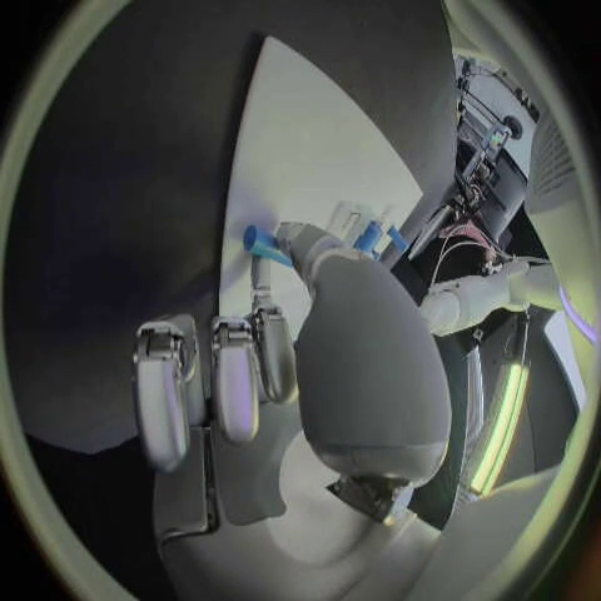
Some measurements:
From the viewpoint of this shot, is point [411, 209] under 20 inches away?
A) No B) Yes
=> B
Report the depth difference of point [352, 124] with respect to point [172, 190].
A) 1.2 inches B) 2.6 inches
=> A
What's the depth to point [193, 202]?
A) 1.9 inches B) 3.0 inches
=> B
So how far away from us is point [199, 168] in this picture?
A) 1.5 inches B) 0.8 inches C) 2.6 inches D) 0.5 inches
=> C
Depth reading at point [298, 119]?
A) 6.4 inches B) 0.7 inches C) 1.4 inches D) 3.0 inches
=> D
